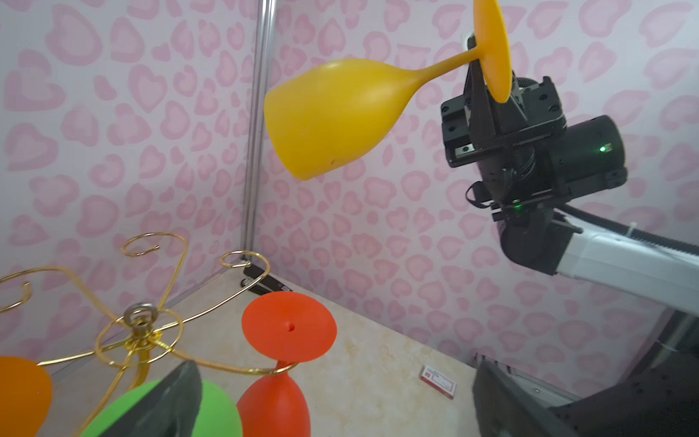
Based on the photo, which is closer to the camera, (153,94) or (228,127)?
(153,94)

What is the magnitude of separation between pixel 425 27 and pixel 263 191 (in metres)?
0.590

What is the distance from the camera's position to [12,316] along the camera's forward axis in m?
0.411

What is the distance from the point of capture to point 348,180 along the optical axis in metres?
0.780

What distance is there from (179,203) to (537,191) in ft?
2.228

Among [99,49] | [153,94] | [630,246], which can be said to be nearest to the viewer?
[630,246]

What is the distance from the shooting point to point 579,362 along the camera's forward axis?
0.700 meters

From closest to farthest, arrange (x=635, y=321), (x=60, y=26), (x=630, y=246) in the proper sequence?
1. (x=630, y=246)
2. (x=60, y=26)
3. (x=635, y=321)

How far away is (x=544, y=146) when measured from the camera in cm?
29.7

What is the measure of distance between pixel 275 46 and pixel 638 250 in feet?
2.610

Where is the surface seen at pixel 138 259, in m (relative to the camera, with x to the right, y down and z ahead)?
(-0.450, 0.081, 0.584)

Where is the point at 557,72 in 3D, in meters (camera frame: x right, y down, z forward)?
(0.405, -0.268, 0.581)

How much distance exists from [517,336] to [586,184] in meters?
0.557

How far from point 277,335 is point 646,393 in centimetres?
43.7

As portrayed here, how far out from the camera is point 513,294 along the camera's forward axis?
712 mm

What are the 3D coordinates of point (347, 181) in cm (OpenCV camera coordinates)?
(-1.0, -9.4, 78.4)

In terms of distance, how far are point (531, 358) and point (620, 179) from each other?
595mm

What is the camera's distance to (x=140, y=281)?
60.4 centimetres

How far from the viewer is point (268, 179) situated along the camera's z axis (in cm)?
85.8

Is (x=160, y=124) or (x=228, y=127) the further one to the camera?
(x=228, y=127)

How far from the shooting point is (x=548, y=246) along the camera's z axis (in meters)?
0.333

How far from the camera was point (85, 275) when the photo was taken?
49.5 centimetres

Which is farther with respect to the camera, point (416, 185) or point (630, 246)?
point (416, 185)
